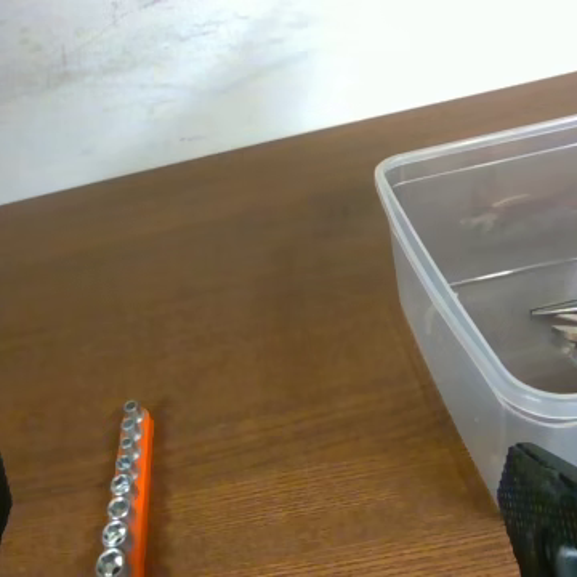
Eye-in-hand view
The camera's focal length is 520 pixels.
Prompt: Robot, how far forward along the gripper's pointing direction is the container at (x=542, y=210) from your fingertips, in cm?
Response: 23.7 centimetres

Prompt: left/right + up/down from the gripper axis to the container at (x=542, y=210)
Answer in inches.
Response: right 6.9 inches, down 1.0 inches

